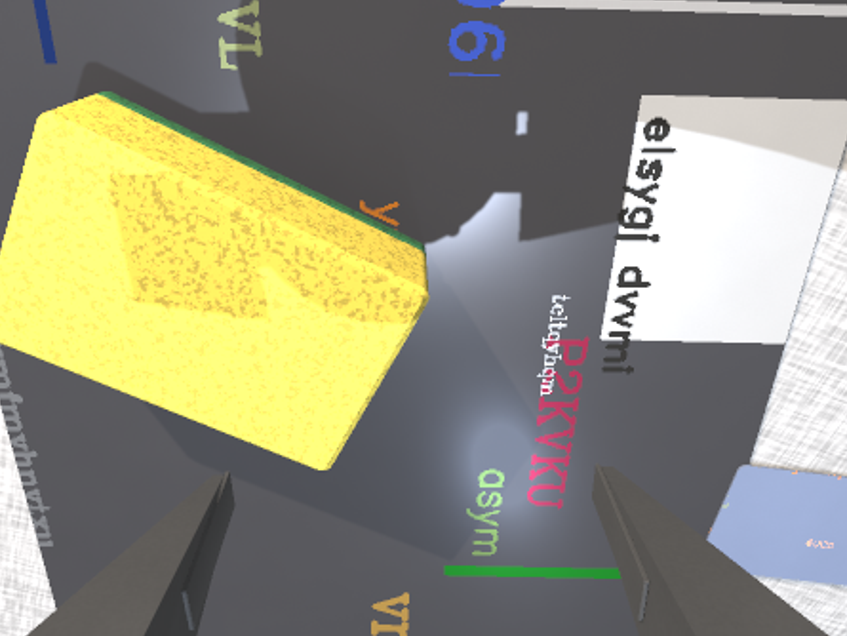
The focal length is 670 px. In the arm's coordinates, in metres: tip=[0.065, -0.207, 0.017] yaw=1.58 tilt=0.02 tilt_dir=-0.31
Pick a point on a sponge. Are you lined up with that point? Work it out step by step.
Sponge: at (200, 280)
Spot straight below the gripper: (410, 286)
Gap right in the picture ≈ -0.057 m
Gap up in the picture ≈ 0.020 m
Picture right, in the arm's axes = (cos(yaw), sin(yaw)) = (cos(1.58), sin(1.58)) = (-0.009, 1.000)
Picture up, in the arm's axes = (-sin(yaw), cos(yaw)) = (-1.000, -0.009)
Move = gap right * picture right + gap up * picture up = -0.057 * (-0.009, 1.000) + 0.020 * (-1.000, -0.009) = (-0.019, -0.057) m
Target = tip + move = (0.065, -0.207) + (-0.019, -0.057) = (0.046, -0.264) m
Length of the move = sqrt((-0.019)^2 + (-0.057)^2) = 0.060 m
Lined up (within 0.02 m)? 0.060 >= 0.02, so no
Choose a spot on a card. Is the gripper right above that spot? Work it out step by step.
Card: at (809, 526)
Spot straight below the gripper: (410, 286)
Gap right in the picture ≈ 0.157 m
Gap up in the picture ≈ -0.107 m
Picture right, in the arm's axes = (cos(yaw), sin(yaw)) = (cos(1.58), sin(1.58)) = (-0.009, 1.000)
Picture up, in the arm's axes = (-sin(yaw), cos(yaw)) = (-1.000, -0.009)
Move = gap right * picture right + gap up * picture up = 0.157 * (-0.009, 1.000) + (-0.107) * (-1.000, -0.009) = (0.106, 0.158) m
Target = tip + move = (0.065, -0.207) + (0.106, 0.158) = (0.171, -0.049) m
Length of the move = sqrt(0.106^2 + 0.158^2) = 0.190 m
Lined up (within 0.02 m)? 0.190 >= 0.02, so no
